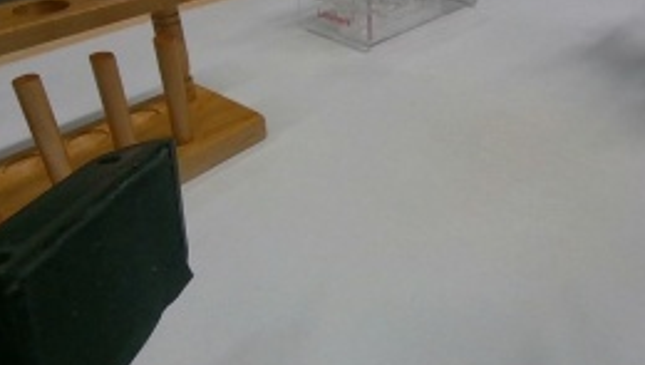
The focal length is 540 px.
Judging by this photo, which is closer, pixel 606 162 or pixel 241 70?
pixel 606 162

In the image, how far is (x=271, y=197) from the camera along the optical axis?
273 mm

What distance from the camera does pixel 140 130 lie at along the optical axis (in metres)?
0.302

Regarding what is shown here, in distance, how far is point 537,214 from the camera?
24.9 centimetres

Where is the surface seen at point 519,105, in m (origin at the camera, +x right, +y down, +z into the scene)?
(0.128, -0.050, 0.335)

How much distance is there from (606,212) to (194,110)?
227 millimetres

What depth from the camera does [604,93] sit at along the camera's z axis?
0.342 meters

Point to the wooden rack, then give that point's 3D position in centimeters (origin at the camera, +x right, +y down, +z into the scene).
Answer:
(40,122), at (-11.1, -2.4, 22.9)

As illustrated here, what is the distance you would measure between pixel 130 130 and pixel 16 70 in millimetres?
196

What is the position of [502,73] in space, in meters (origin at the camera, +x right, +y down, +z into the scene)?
(0.130, -0.079, 0.374)

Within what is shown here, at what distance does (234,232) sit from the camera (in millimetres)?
254

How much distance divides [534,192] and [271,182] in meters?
0.134

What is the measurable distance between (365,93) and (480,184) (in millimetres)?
117

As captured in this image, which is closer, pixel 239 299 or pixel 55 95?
pixel 239 299

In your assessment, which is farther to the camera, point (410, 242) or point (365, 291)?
point (410, 242)

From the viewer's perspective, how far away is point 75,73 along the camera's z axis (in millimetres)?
397

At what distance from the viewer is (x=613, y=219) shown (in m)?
0.242

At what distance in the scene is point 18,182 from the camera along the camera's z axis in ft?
0.879
